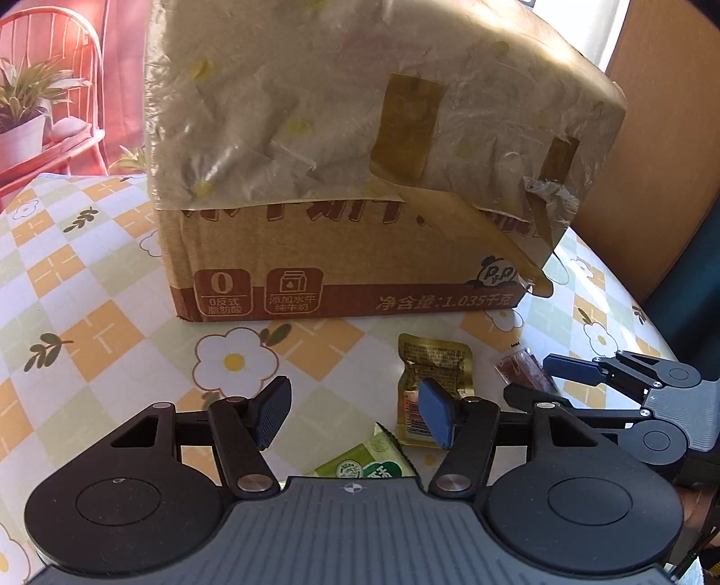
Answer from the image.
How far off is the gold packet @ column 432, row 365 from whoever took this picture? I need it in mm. Close to 231 mm.
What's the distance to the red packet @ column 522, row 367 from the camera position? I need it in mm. About 247 mm from the camera.
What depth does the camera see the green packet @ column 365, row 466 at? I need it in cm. I'd say 15.9 cm.
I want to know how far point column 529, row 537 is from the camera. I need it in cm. It's about 4.1 cm away.
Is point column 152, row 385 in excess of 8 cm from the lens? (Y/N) Y.
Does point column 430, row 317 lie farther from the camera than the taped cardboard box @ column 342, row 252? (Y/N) Y.
